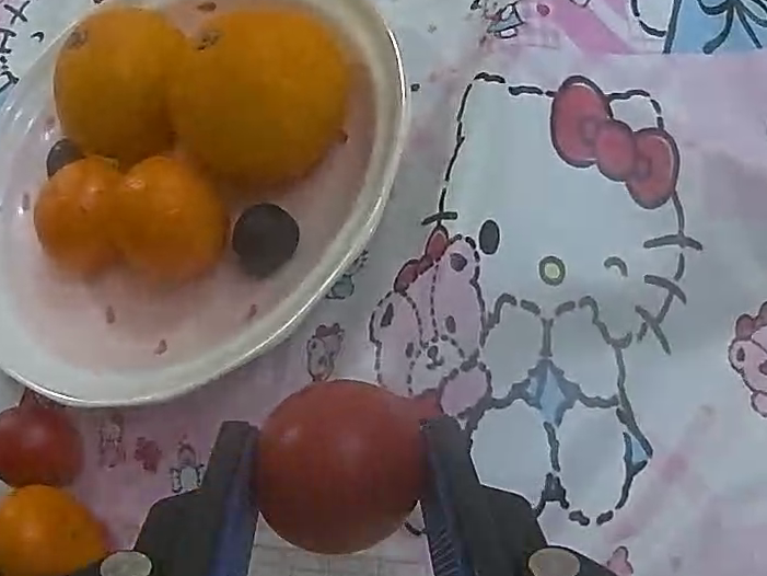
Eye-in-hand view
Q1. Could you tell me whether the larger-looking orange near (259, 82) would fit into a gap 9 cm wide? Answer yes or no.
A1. Yes.

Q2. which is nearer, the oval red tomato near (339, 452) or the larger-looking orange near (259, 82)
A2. The oval red tomato is closest.

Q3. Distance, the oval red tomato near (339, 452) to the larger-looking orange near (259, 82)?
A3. Around 13.4 cm, point to point.

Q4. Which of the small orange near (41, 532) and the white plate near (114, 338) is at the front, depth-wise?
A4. It's the small orange.

